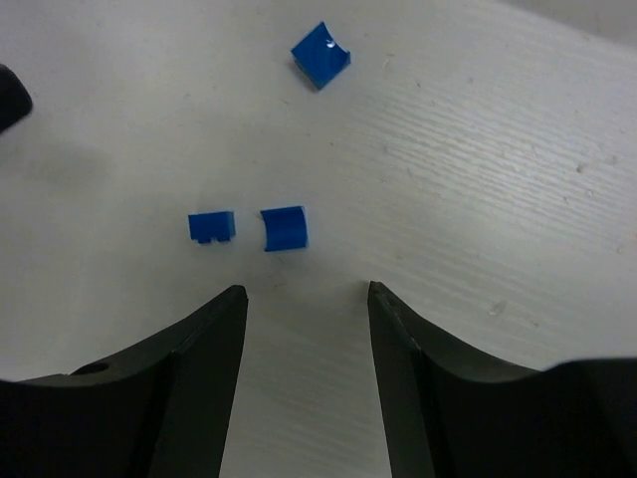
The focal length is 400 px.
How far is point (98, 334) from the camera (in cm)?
16.4
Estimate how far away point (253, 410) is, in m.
0.16
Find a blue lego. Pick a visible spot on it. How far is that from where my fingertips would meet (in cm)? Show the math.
Where the fingertips would meet: pixel (306, 292), depth ~ 14.9 cm
Blue lego: pixel (319, 57), depth ~ 14.3 cm
Ahead = object depth - fingertip depth = 14.3 - 14.9 = -0.6 cm
Right of the fingertips ~ 0.5 cm
Down from the fingertips ~ -8.7 cm
Straight-line distance = sqrt(ahead**2 + right**2 + down**2) = sqrt((-0.6)**2 + 0.5**2 + (-8.7)**2) = 8.7 cm
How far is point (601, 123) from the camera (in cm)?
14.3
